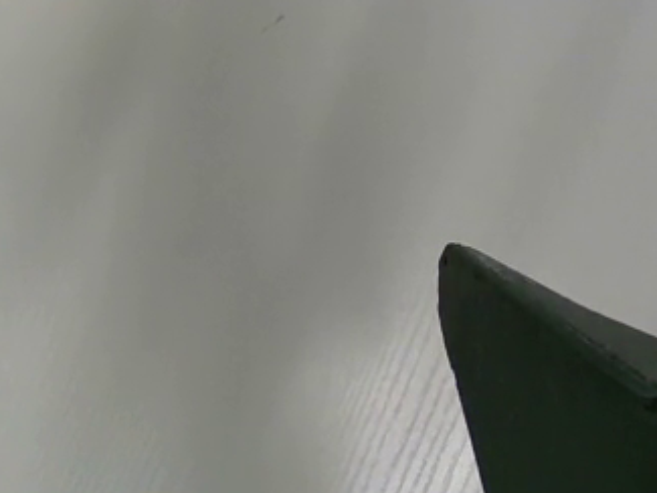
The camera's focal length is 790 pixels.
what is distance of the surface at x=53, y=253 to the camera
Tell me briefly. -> The camera is 306 millimeters from the surface at x=53, y=253.
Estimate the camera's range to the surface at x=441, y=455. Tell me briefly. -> The surface at x=441, y=455 sits about 307 millimeters away.
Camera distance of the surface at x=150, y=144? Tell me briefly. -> 306 millimeters, roughly.
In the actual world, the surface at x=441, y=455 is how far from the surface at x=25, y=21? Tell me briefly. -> I'd say 236 millimeters.
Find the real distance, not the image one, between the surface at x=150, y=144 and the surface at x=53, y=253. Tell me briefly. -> approx 59 millimeters
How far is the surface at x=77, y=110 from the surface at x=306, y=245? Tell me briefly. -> Close to 106 millimeters.
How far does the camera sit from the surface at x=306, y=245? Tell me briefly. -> Somewhere near 306 millimeters.
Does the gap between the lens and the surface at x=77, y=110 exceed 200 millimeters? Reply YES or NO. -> YES
